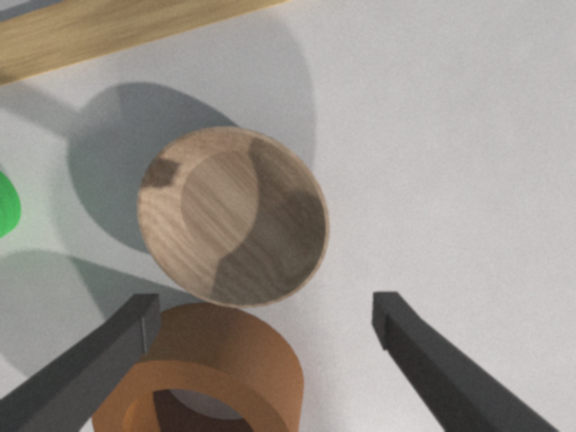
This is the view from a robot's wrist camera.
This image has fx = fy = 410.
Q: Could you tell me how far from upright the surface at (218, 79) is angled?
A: 90°.
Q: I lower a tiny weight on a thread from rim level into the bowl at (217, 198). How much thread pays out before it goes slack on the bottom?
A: 1.7 centimeters.
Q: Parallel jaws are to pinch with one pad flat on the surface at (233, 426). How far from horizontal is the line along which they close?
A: 0°.
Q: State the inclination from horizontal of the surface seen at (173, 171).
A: 41°.
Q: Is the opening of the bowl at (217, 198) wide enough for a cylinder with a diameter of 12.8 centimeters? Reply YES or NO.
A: NO.
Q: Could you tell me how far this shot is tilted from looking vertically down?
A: 24°.
